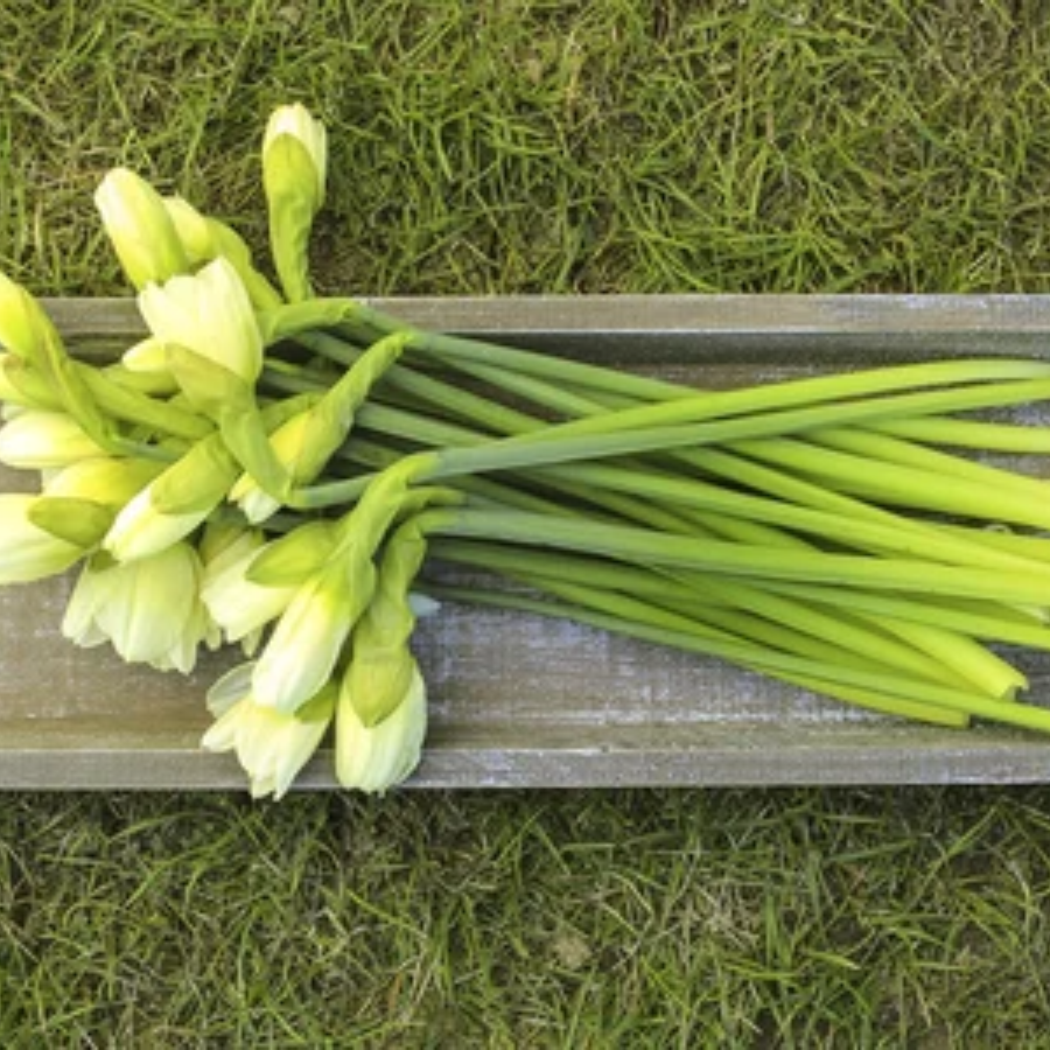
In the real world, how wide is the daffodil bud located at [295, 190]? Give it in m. roughly 0.020 m
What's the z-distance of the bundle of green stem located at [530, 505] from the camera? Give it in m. roughly 0.675 m
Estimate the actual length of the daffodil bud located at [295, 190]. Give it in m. roughly 0.060 m
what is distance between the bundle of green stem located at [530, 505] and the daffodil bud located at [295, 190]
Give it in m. roughly 0.123 m
